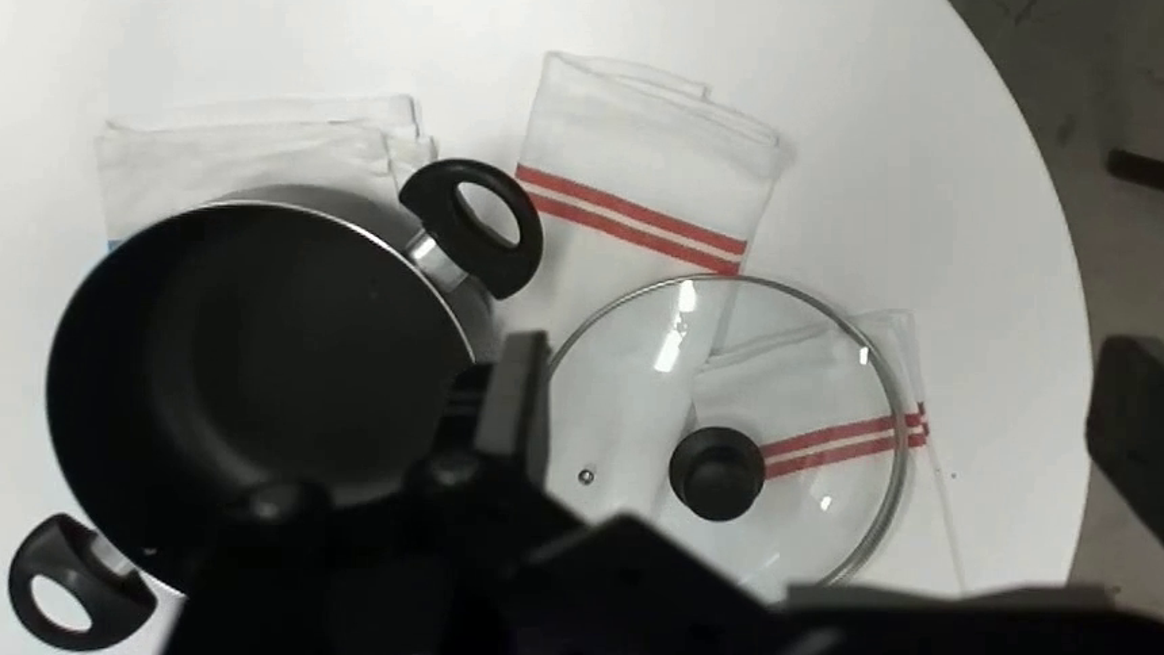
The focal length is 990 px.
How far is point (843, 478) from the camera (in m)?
0.67
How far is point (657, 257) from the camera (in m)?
0.64
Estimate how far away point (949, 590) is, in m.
0.68
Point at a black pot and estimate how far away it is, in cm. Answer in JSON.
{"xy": [276, 326], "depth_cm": 65.0}
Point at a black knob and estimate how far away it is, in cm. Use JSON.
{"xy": [715, 459], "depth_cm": 61.8}
